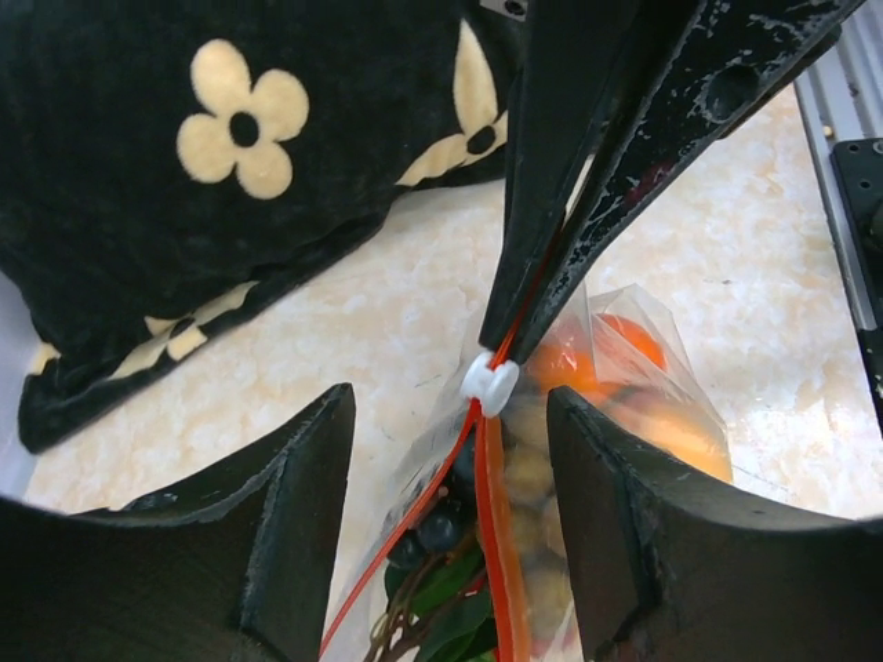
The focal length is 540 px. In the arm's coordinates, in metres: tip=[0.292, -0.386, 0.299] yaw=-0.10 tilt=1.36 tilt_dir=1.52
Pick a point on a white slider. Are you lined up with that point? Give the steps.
White slider: pixel (489, 382)
Where the gripper would land if lowered vertically: (554, 532)
Offset right in the image: about 0.013 m, after correcting for the viewing angle (in raw pixels, the point is left of the landing spot)
Offset up in the image: about -0.001 m
Image right, in the arm's axes = (cos(yaw), sin(yaw)) = (cos(-0.10), sin(-0.10)) = (0.995, -0.100)
Image up, in the arm's axes = (-sin(yaw), cos(yaw)) = (0.100, 0.995)
Move = offset right * image right + offset up * image up = 0.013 * (0.995, -0.100) + (-0.001) * (0.100, 0.995) = (0.013, -0.002) m
Target = tip + move = (0.292, -0.386) + (0.013, -0.002) = (0.305, -0.388) m
Distance to move = sqrt(0.013^2 + (-0.002)^2) = 0.013 m
Lined up (within 0.02 m)? 0.013 < 0.02, so yes
